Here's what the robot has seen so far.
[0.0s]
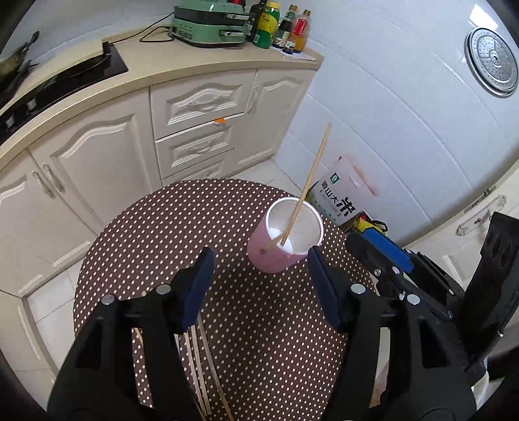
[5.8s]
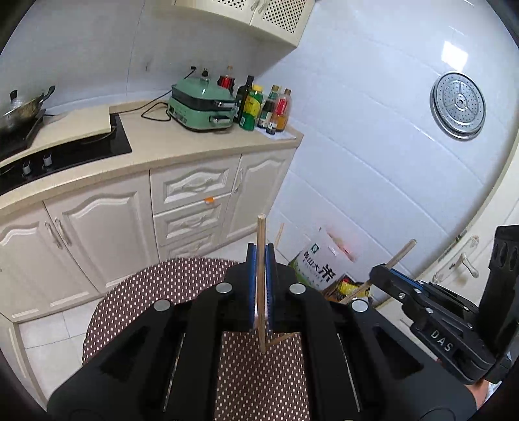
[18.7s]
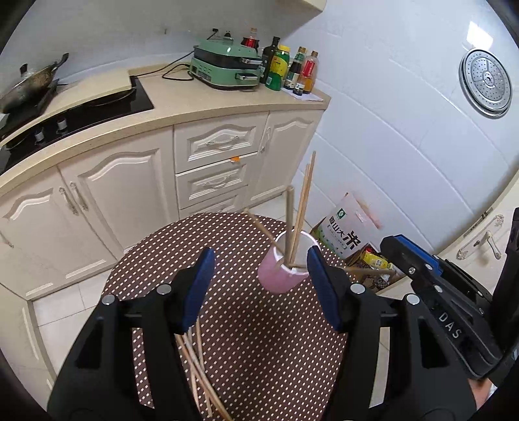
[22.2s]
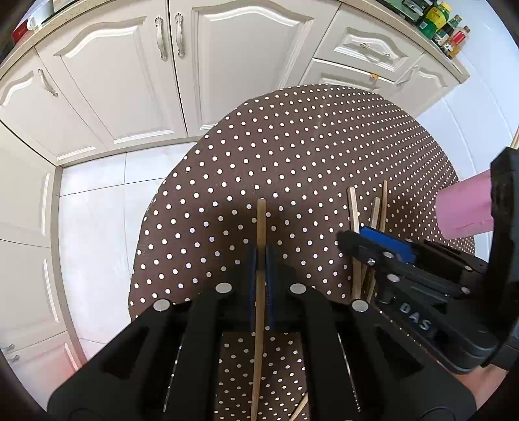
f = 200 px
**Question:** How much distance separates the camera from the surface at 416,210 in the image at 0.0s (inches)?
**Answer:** It's about 30.7 inches away.

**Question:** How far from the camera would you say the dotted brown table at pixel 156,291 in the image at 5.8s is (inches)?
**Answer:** Its depth is about 13.8 inches.

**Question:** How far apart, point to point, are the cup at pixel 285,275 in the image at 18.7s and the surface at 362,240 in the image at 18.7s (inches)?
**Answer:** About 30.3 inches, straight-line.

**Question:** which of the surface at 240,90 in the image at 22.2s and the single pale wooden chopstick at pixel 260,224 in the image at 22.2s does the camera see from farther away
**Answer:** That would be the surface at 240,90 in the image at 22.2s.

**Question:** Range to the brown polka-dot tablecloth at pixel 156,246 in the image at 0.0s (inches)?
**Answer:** The camera is 11.1 inches from the brown polka-dot tablecloth at pixel 156,246 in the image at 0.0s.

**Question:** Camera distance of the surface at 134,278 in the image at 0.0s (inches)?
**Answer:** It's roughly 9.6 inches from the lens.

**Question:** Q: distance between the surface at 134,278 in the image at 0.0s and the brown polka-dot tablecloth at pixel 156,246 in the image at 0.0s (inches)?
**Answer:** It's about 2.6 inches.

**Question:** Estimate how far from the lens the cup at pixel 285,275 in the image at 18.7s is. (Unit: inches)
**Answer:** The depth is 11.2 inches.

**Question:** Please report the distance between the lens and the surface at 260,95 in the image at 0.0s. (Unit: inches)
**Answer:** It's roughly 30.3 inches from the lens.

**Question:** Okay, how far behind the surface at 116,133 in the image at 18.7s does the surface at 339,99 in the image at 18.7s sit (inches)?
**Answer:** 18.6 inches farther.

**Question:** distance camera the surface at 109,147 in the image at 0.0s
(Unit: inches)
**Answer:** The camera is 18.3 inches from the surface at 109,147 in the image at 0.0s.

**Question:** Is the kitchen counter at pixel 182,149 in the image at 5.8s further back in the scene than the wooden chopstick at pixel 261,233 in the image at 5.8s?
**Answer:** yes

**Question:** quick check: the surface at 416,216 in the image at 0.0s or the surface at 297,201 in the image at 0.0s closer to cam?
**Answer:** It looks like the surface at 297,201 in the image at 0.0s is nearer.

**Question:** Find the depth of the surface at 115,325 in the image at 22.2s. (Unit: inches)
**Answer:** Approximately 23.8 inches.

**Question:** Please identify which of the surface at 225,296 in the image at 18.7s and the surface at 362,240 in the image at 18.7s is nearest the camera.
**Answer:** The surface at 225,296 in the image at 18.7s, by the look of it.

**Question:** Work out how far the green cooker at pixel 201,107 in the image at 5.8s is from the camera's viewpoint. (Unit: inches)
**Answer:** 28.2 inches or so.

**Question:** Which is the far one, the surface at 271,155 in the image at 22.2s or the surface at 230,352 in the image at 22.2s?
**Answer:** The surface at 271,155 in the image at 22.2s sits farther back.

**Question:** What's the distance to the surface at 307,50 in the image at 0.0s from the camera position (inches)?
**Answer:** Around 31.5 inches.

